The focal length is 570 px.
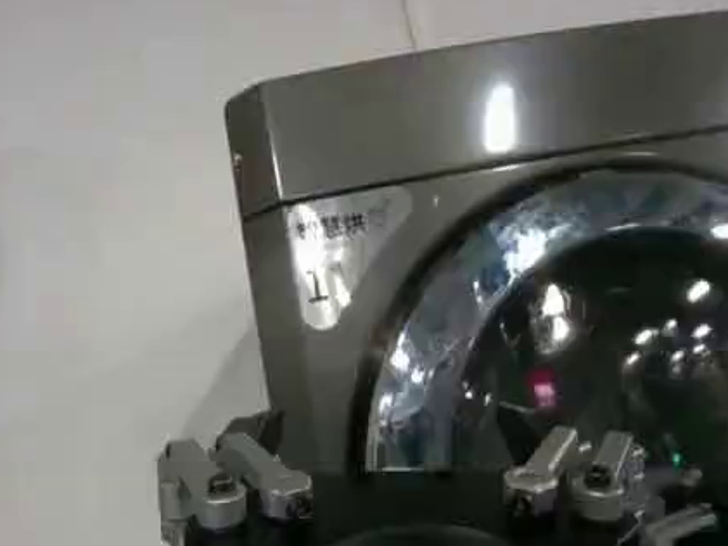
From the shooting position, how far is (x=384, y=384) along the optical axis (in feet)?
1.687

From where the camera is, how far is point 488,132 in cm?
57.1

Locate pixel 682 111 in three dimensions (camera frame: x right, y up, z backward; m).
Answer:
(0.327, 0.166, -0.585)

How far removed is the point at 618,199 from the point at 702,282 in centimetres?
13.0

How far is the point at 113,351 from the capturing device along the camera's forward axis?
1.112 meters

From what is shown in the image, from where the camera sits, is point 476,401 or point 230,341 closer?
point 476,401

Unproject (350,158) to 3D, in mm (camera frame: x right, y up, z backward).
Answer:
(-14, 113, -566)

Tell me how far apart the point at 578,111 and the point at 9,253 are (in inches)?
42.98

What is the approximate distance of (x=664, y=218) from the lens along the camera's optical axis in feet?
1.774

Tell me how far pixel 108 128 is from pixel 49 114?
0.128 metres

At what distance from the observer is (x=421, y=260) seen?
0.544 metres

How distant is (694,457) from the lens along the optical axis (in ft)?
1.834

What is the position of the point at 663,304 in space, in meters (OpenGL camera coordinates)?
(0.305, -0.033, -0.576)

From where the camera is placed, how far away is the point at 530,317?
0.551 m

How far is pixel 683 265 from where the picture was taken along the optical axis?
563 mm

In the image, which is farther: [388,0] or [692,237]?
[388,0]

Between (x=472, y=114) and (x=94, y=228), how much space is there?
88.6cm

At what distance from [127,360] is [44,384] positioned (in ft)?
0.521

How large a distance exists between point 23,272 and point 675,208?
3.750 ft

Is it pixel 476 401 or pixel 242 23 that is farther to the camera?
pixel 242 23

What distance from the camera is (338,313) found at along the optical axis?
536 millimetres
